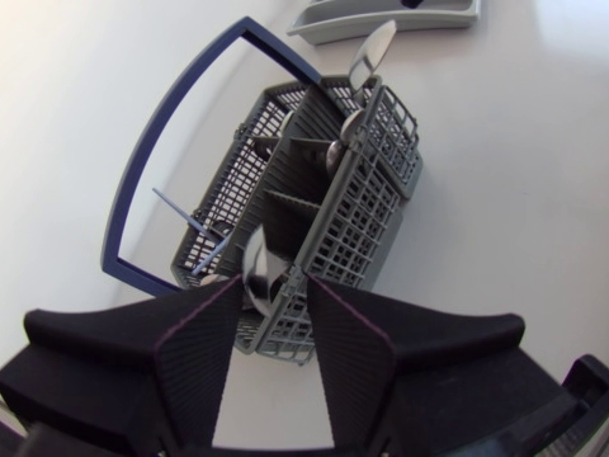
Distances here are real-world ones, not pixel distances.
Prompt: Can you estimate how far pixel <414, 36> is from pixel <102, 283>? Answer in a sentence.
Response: They're about 871 mm apart.

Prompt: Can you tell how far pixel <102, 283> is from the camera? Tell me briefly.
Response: Close to 616 mm.

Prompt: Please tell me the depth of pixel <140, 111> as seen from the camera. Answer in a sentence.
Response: It's roughly 566 mm from the lens.

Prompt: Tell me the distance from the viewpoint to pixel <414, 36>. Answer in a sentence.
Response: I'd estimate 334 mm.

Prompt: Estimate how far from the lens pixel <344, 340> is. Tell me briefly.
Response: Around 72 mm.

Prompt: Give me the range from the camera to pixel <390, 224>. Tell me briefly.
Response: Estimated at 247 mm.

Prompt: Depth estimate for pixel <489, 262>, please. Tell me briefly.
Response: Close to 206 mm.

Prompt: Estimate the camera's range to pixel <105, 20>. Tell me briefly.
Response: 417 mm.

